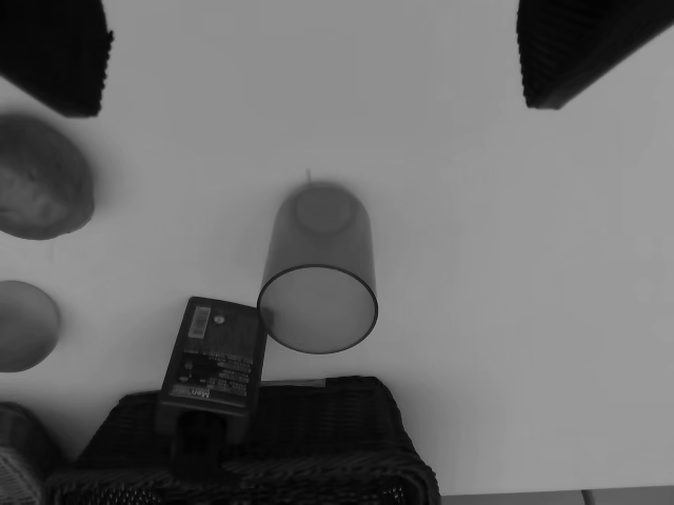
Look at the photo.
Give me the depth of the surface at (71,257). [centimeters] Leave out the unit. 46.9
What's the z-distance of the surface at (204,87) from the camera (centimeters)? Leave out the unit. 38.3
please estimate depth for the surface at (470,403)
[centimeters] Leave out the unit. 54.5
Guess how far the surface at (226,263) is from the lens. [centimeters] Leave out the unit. 46.6
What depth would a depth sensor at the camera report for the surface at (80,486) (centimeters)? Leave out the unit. 45.5
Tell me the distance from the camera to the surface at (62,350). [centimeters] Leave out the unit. 53.1
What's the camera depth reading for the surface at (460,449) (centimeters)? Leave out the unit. 58.3
